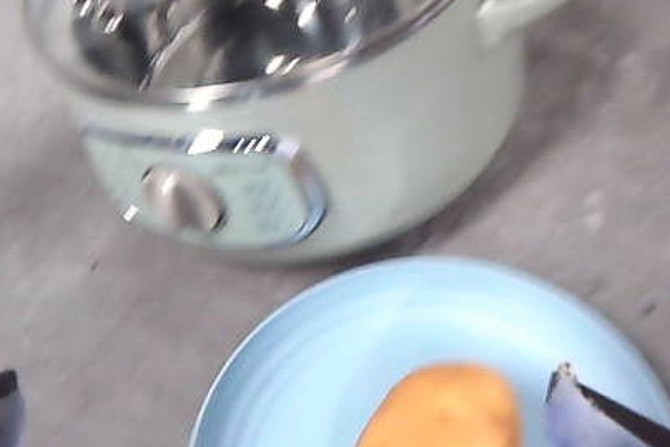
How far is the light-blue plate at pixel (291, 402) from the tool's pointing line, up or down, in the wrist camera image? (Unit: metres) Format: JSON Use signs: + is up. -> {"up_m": -0.13}
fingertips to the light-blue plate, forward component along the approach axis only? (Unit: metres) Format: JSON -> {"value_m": 0.19}
